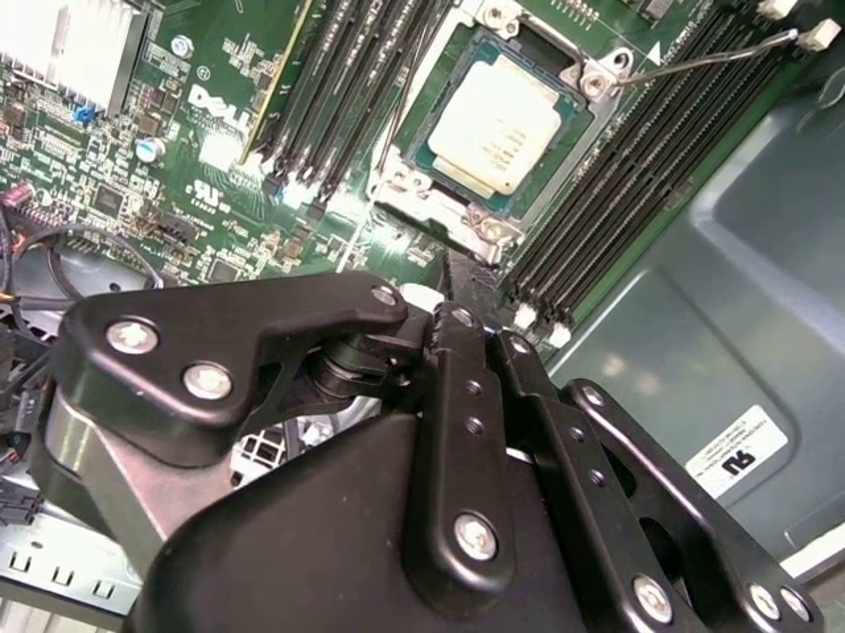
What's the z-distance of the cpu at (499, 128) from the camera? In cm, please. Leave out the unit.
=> 20.7
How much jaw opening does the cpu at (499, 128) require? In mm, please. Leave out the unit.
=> 43
